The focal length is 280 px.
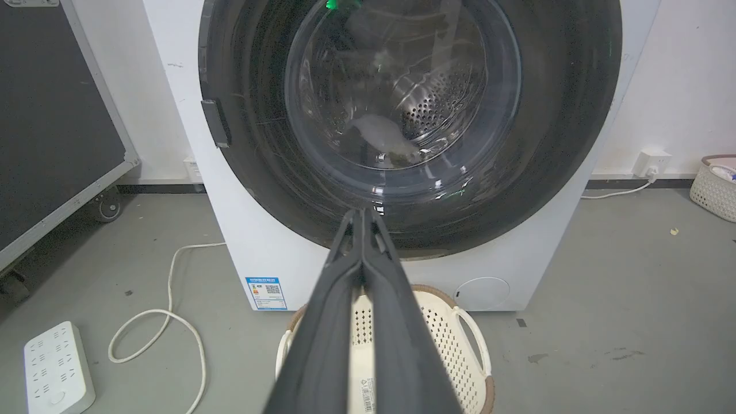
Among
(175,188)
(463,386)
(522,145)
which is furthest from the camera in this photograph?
(175,188)

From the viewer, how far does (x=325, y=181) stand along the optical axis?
0.44m

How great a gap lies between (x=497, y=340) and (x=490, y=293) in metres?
0.11

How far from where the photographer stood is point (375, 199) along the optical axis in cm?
46.1

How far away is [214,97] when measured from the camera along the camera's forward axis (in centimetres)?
34.4

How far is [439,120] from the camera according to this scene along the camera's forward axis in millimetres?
429

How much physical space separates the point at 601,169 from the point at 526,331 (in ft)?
2.53

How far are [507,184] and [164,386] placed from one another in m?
0.72

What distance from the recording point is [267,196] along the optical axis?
0.42m

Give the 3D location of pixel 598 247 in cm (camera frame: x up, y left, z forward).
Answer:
(-13.7, -69.1, 80.6)

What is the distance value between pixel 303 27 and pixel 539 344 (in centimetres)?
72.3

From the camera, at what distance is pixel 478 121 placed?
419 millimetres

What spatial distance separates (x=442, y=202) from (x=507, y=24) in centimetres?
24.2

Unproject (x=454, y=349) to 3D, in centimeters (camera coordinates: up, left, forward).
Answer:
(-26.1, -15.6, 48.8)

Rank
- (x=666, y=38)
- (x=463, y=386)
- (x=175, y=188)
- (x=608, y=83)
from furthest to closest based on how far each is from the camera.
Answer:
(x=175, y=188)
(x=666, y=38)
(x=463, y=386)
(x=608, y=83)

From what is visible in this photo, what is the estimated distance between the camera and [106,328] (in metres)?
0.64

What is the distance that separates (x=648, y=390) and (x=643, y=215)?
2.194 feet

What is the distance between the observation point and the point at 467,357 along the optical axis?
447 millimetres

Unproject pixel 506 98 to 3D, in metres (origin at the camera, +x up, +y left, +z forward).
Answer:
(0.141, -0.192, 0.376)

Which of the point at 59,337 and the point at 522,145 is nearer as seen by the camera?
the point at 522,145

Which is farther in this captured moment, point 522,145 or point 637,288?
point 637,288

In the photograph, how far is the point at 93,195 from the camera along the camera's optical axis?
87.1 cm

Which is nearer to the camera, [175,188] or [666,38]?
[666,38]
